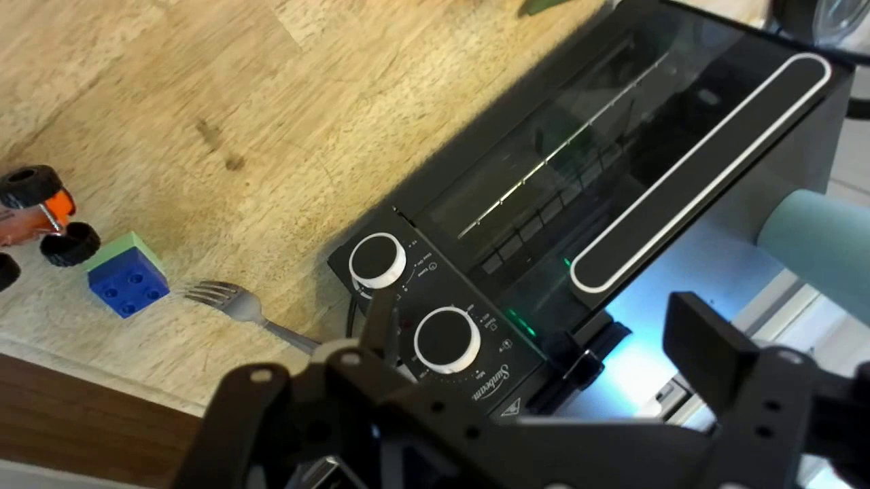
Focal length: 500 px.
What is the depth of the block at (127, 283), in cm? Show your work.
True size ~ 3.7 cm
Edge pixels: (111, 257), (143, 308)
Size in the image = sqrt((143 - 111)**2 + (308 - 257)**2) = 60 px
Depth = focal length * true size / size in the image = 500 * 3.7 / 60 = 30.8 cm
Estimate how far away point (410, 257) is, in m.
0.375
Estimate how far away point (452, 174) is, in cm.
40.4
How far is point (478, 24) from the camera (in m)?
0.397
